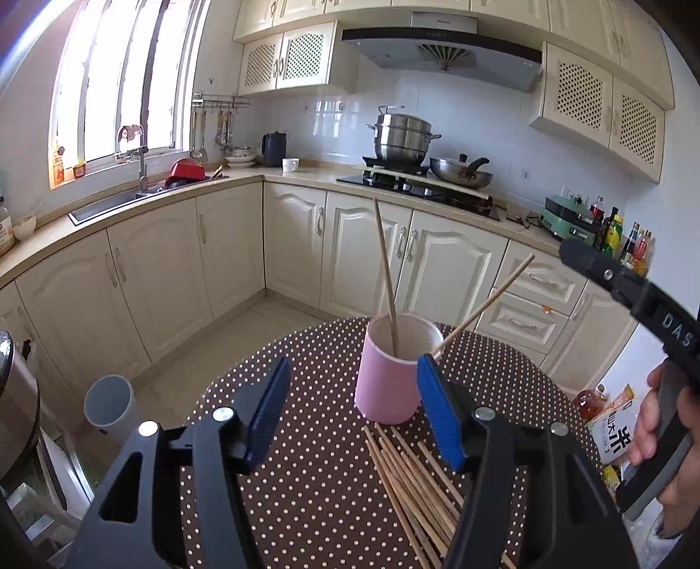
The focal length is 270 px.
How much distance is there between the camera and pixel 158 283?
0.997 m

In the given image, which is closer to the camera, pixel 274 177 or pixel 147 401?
pixel 147 401

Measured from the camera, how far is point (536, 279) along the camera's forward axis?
0.942 m

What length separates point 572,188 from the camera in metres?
1.099

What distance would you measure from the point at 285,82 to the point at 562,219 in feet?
5.762

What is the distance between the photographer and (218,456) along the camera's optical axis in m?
0.057

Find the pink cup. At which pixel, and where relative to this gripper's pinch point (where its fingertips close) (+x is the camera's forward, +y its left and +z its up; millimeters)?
(390, 377), offset (135, -39, -52)

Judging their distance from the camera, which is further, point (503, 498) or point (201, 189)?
point (201, 189)

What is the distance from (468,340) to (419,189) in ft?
3.068

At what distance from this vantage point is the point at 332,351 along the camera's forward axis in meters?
0.418

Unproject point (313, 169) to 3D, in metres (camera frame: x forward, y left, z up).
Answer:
(1.616, 0.248, 0.805)

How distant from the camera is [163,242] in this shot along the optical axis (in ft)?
3.157

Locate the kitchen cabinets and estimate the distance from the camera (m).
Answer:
[350,245], 1.280 m

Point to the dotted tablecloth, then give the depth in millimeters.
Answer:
(306,504), 210 millimeters

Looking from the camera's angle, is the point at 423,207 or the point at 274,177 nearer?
the point at 423,207

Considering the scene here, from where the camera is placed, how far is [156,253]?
946 millimetres

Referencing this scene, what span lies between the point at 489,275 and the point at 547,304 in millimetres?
318

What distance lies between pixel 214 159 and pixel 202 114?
37.2cm

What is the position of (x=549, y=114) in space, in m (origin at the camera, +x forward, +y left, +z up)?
(0.815, -0.954, 0.860)

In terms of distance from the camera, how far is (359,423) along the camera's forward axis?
30.9 centimetres
